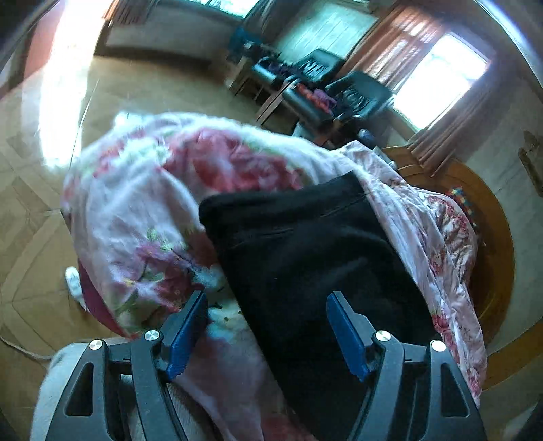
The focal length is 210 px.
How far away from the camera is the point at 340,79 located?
1580 millimetres

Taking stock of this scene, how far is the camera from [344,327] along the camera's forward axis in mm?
87

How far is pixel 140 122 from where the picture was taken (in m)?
0.181

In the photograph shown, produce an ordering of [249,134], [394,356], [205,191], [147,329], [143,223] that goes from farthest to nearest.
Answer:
[249,134], [205,191], [143,223], [147,329], [394,356]

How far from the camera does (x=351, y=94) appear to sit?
5.195 feet

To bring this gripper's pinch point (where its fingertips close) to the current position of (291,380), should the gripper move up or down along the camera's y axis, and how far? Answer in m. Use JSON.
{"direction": "down", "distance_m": 0.057}

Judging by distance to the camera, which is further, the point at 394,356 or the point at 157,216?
the point at 157,216

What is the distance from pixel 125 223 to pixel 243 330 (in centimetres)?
9.9

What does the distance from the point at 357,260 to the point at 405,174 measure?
6.074ft

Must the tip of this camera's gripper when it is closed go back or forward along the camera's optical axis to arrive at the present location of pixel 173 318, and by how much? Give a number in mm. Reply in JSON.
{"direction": "back", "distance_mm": 48}

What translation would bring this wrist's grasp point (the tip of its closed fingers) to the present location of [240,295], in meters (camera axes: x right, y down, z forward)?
(-0.016, 0.002, -0.004)

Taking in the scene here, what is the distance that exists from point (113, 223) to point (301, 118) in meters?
1.715

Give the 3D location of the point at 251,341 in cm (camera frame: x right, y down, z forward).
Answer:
(-1.0, 6.4, 11.7)

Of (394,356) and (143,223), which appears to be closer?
(394,356)

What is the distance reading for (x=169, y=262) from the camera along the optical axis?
4.52 inches

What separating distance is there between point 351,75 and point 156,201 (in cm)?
234.5

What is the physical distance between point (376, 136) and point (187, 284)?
2.129 metres

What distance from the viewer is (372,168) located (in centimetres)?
57.8

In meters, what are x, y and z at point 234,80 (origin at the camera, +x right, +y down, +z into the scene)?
(-0.390, -1.877, 1.966)

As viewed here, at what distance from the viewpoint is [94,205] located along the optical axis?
0.101 m

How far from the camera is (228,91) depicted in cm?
194.8

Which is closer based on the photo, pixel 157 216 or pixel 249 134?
pixel 157 216

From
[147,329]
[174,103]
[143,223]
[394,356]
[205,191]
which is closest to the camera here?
[394,356]

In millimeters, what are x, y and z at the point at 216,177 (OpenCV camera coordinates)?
(-41, -48, 159)

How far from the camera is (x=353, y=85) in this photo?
1.548 meters

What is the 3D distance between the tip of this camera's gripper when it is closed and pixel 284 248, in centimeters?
3.2

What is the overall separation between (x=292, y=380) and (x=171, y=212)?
0.137 meters
